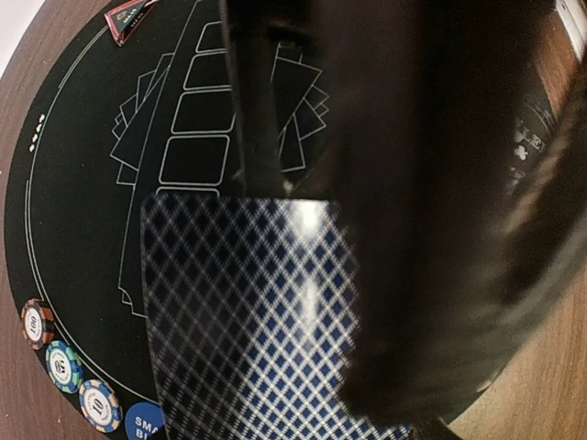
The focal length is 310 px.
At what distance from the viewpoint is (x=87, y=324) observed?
0.176 meters

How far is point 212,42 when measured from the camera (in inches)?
7.87

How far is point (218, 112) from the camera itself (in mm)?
187

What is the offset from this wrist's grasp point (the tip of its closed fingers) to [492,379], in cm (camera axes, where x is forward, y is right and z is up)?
(4.2, 10.5, -3.1)

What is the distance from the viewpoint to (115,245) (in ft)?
0.597

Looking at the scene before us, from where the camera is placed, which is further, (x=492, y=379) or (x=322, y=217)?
(x=492, y=379)

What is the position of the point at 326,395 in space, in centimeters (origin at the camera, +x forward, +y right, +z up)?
(6.2, 0.6, -3.7)

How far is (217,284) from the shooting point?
0.059 metres

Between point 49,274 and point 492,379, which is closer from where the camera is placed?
point 492,379

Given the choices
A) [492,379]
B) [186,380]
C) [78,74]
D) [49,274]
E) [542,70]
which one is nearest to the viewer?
[186,380]

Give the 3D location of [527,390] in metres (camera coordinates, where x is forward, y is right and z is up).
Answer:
(0.134, 0.136, -0.096)

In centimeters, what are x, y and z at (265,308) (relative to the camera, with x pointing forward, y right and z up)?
(6.1, -0.7, -1.6)

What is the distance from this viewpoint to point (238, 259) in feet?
0.199

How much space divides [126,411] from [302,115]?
0.227 m

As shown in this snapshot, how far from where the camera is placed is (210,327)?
5.8cm

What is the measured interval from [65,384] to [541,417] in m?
0.330

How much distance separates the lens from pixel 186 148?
0.609ft

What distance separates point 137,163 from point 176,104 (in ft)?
0.162

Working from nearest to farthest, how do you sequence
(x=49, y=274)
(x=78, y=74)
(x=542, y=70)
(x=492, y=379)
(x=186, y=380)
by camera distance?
(x=186, y=380), (x=492, y=379), (x=542, y=70), (x=49, y=274), (x=78, y=74)

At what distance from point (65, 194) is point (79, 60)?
153 mm

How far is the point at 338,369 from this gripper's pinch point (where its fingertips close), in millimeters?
38

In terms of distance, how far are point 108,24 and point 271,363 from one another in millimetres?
340

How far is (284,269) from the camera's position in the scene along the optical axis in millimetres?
63

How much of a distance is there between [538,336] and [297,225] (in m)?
0.172

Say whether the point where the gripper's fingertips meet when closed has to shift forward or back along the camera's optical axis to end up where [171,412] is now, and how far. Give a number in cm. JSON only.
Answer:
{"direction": "back", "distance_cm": 3.7}

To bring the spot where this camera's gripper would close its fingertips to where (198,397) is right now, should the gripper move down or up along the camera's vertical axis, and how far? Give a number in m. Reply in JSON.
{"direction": "up", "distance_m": 0.017}

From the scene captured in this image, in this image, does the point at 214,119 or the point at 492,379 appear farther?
the point at 214,119
